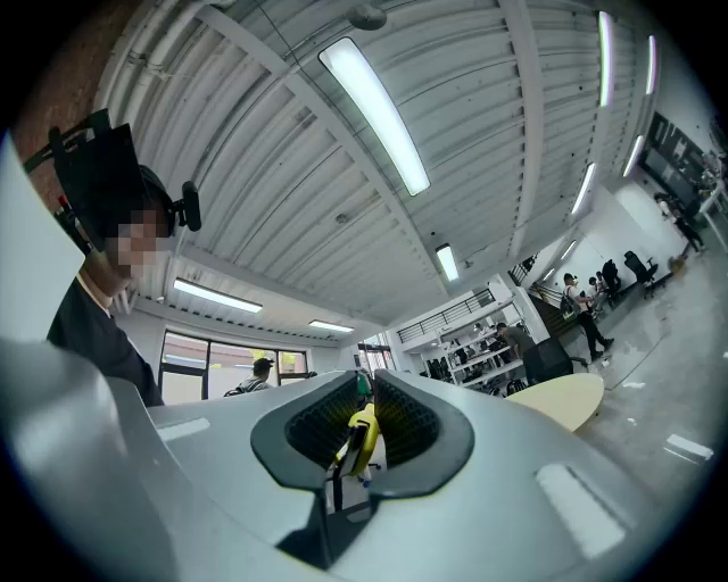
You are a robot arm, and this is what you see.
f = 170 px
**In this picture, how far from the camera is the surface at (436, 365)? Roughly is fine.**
Around 216 in.

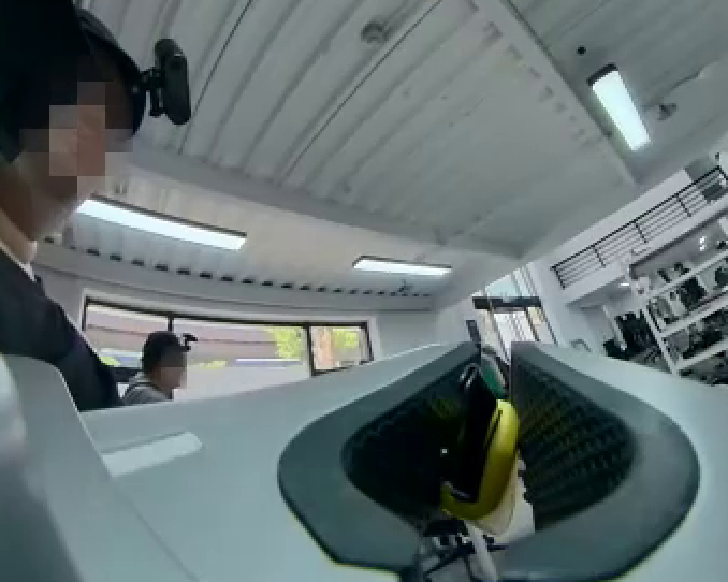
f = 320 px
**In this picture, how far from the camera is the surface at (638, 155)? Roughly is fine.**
Around 94 in.

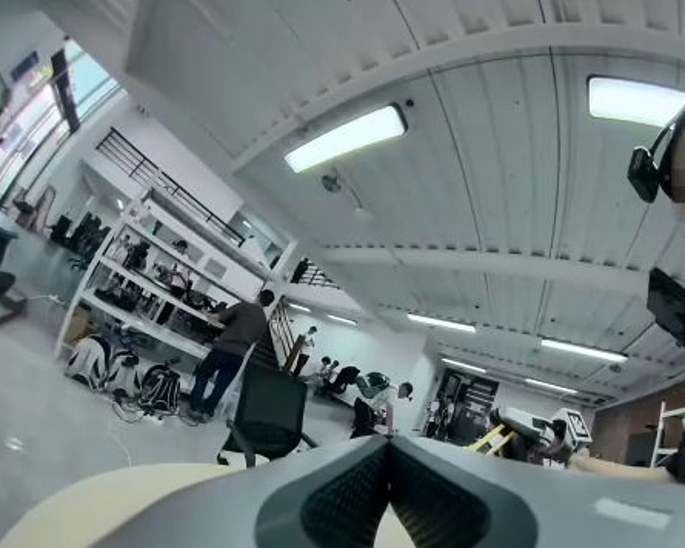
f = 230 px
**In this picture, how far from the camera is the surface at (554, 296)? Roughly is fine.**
Around 80 in.

